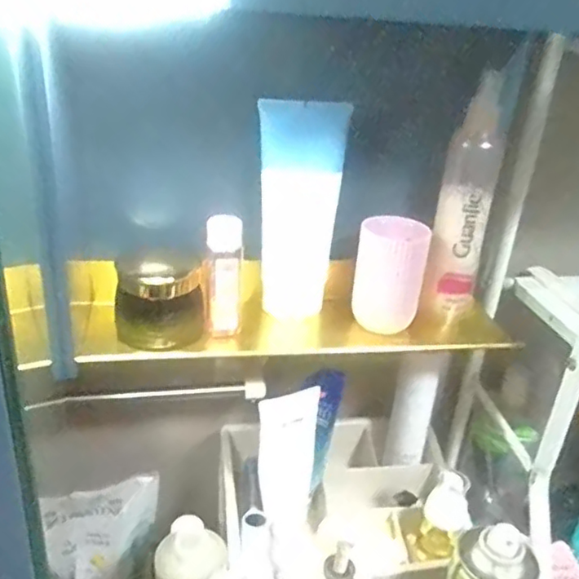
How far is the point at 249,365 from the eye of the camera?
64.4cm

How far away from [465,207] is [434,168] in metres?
0.047

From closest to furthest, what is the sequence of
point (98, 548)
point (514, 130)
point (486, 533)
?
point (486, 533)
point (514, 130)
point (98, 548)

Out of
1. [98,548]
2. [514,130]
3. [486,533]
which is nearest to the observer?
[486,533]

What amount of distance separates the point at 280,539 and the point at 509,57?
461 millimetres

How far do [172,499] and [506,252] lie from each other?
0.456 metres

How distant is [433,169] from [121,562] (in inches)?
20.29

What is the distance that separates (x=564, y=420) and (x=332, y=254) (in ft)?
0.804

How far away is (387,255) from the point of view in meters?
0.513

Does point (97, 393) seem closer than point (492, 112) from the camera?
No

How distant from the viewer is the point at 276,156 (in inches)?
19.93

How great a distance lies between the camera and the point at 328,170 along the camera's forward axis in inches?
20.43

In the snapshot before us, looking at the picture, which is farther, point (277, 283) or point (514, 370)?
point (514, 370)

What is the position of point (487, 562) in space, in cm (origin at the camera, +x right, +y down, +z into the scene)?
(15.3, 21.1, 47.4)

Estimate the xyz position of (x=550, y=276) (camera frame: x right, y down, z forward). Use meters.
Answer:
(0.268, -0.013, 0.629)

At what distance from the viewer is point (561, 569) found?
0.666 metres

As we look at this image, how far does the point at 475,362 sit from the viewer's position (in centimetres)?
66.4

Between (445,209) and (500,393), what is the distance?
271 millimetres

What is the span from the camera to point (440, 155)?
533mm

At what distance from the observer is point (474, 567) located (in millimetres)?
479

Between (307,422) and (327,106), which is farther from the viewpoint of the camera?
(307,422)

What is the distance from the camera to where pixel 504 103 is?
0.503m

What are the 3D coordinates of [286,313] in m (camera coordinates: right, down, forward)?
(-0.003, 0.023, 0.572)
